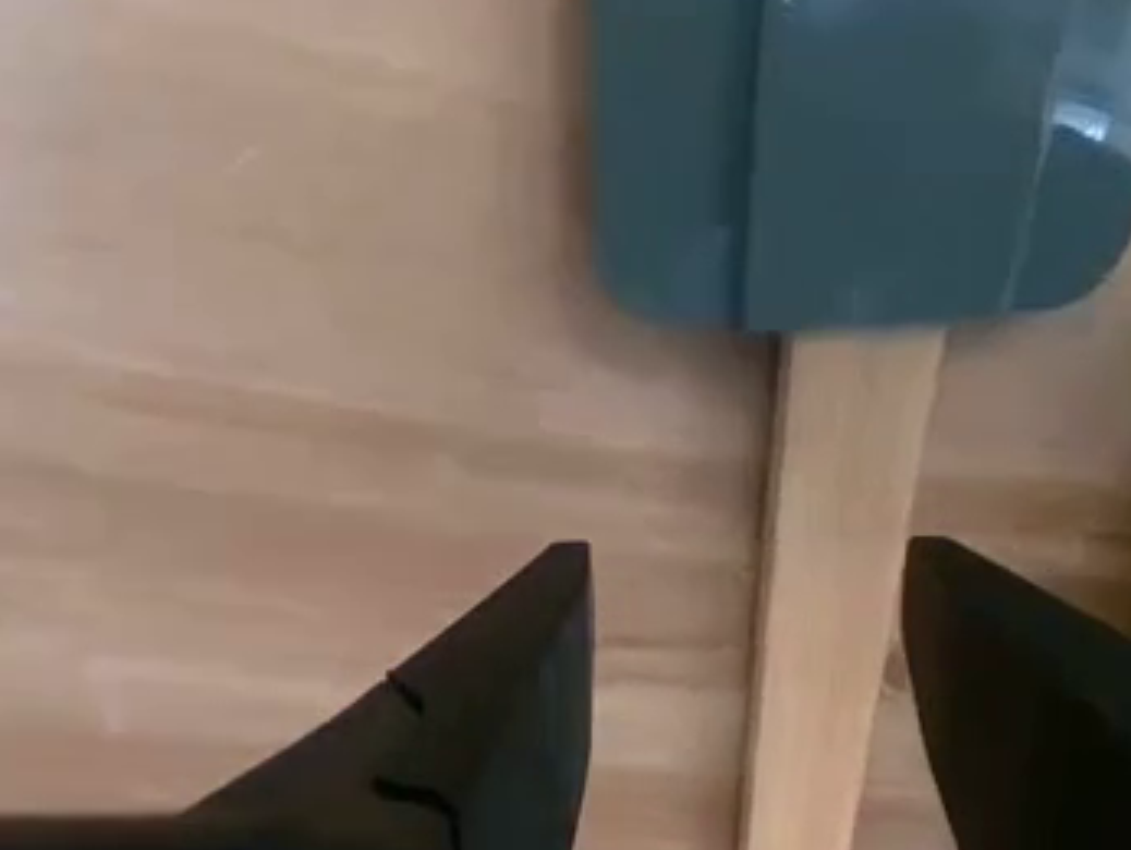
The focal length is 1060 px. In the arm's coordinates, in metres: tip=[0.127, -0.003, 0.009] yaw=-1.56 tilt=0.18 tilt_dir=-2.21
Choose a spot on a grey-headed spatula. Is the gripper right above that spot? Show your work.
Grey-headed spatula: at (907, 37)
Spot straight below the gripper: (720, 455)
Offset right in the image ≈ 0.016 m
Offset up in the image ≈ 0.051 m
Image right, in the arm's axes = (cos(yaw), sin(yaw)) = (cos(-1.56), sin(-1.56)) = (0.011, -1.000)
Image up, in the arm's axes = (-sin(yaw), cos(yaw)) = (1.000, 0.011)
Move = offset right × image right + offset up × image up = 0.016 × (0.011, -1.000) + 0.051 × (1.000, 0.011) = (0.051, -0.015) m
New position = tip + move = (0.127, -0.003) + (0.051, -0.015) = (0.178, -0.018) m
Distance to move = √(0.051² + (-0.015)²) = 0.053 m
Lined up (within 0.02 m)? 0.053 ≥ 0.02, so no
